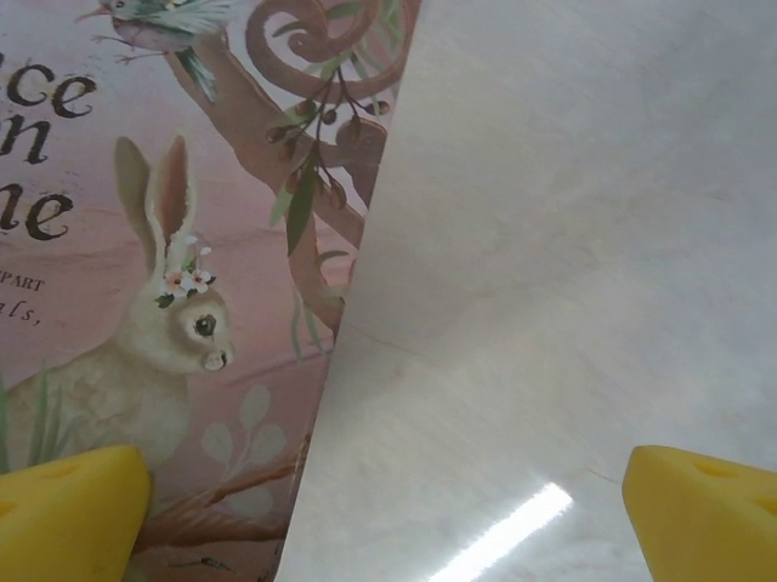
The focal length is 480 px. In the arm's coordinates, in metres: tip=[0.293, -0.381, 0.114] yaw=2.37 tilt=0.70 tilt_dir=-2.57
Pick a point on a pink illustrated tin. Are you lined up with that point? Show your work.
Pink illustrated tin: at (183, 243)
Where the gripper would land if lowered vertically: (337, 438)
Offset right in the image ~ -0.042 m
Offset up in the image ~ 0.048 m
Image right, in the arm's axes = (cos(yaw), sin(yaw)) = (cos(2.37), sin(2.37)) = (-0.717, 0.697)
Image up, in the arm's axes = (-sin(yaw), cos(yaw)) = (-0.697, -0.717)
Move = offset right * image right + offset up * image up = -0.042 * (-0.717, 0.697) + 0.048 * (-0.697, -0.717) = (-0.003, -0.064) m
Goal = tip + move = (0.293, -0.381) + (-0.003, -0.064) = (0.290, -0.445) m
Distance to move = sqrt((-0.003)**2 + (-0.064)**2) = 0.064 m
Lined up (within 0.02 m)? 0.064 >= 0.02, so no
